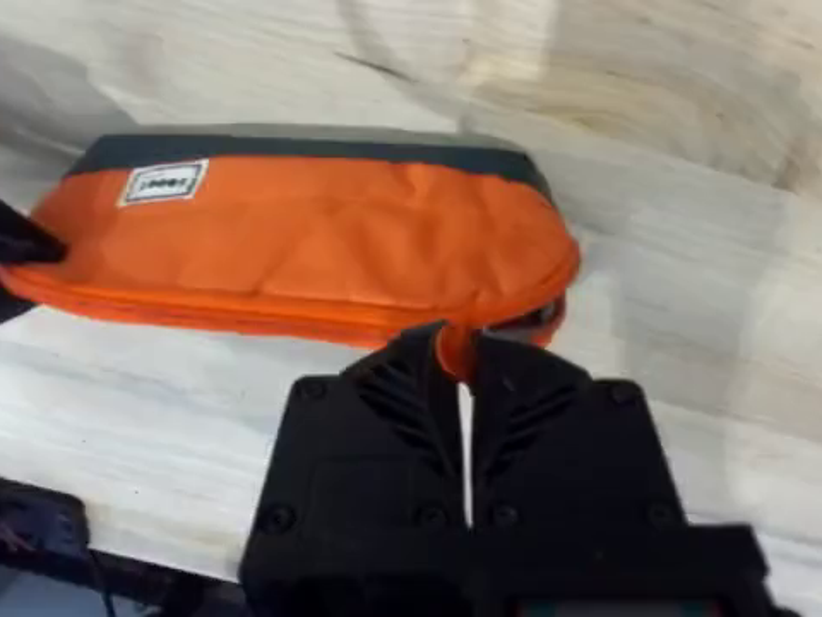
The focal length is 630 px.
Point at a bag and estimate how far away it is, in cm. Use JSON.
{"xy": [303, 242], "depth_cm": 23.5}
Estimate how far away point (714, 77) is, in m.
0.25
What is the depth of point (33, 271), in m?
0.24
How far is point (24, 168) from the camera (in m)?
0.31
